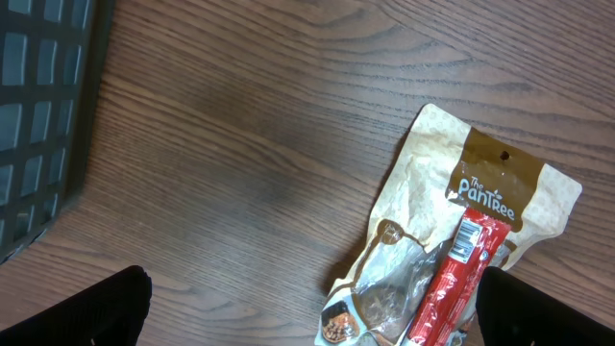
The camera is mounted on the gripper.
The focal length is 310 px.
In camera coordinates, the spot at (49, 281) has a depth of 30.3 centimeters.
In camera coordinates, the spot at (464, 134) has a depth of 25.5 centimeters.
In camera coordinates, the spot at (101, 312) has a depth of 7.2 centimeters.
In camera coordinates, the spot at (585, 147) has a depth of 25.6 centimeters.
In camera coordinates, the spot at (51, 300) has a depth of 30.9 centimeters.
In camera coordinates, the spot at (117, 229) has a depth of 28.6 centimeters.
